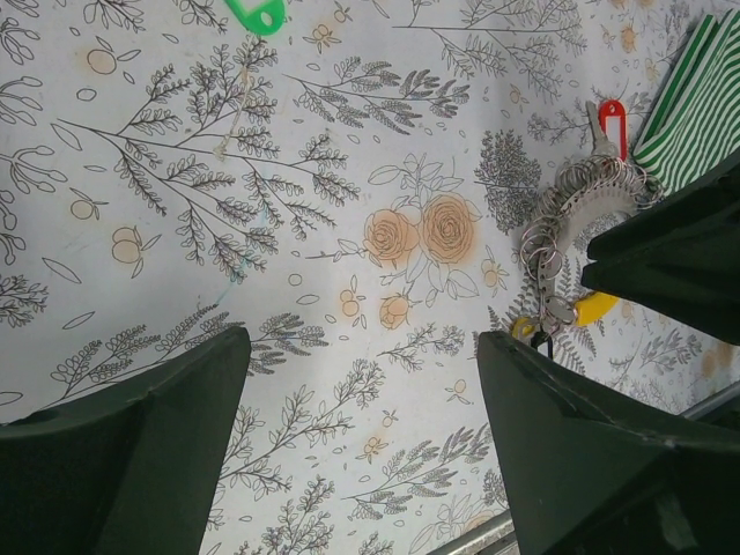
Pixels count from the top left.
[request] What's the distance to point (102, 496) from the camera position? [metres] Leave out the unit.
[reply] 0.069
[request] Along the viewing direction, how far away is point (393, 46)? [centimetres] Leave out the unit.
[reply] 22.9
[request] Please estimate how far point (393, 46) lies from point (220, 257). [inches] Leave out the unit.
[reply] 5.5
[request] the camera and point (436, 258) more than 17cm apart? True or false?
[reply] True.
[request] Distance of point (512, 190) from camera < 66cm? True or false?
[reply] True.
